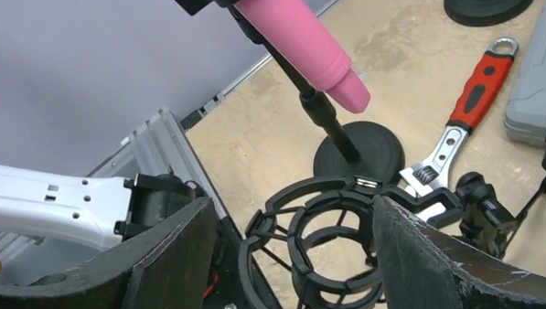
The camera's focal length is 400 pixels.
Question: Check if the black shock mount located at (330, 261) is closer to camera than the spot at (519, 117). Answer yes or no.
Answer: No

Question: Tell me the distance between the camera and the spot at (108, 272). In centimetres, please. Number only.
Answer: 7.7

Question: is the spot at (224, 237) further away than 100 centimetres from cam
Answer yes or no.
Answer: No

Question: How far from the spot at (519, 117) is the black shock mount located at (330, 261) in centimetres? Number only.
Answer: 23.9

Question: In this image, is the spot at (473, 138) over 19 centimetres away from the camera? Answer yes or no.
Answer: Yes

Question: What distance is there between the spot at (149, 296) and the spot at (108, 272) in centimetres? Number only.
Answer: 0.9

